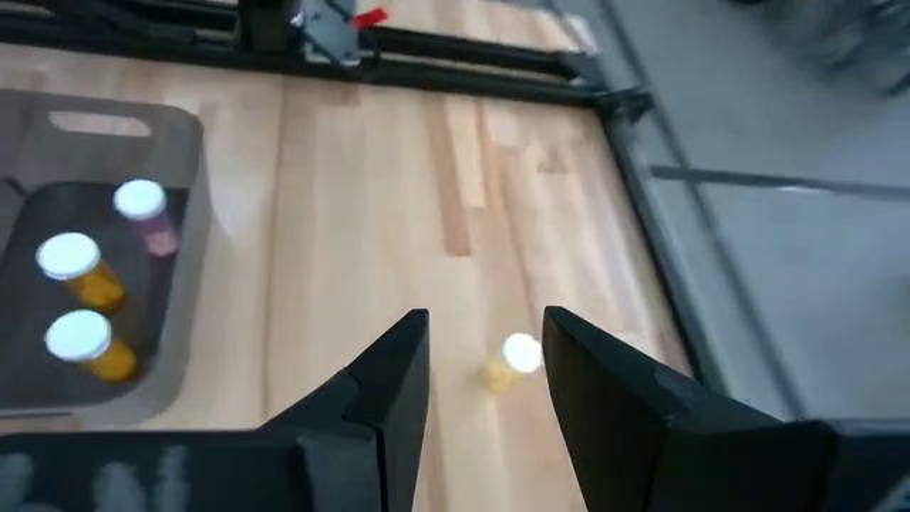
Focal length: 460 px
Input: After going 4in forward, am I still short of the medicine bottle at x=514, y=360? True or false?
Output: True.
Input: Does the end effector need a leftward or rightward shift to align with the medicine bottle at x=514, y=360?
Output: Confirmed: right.
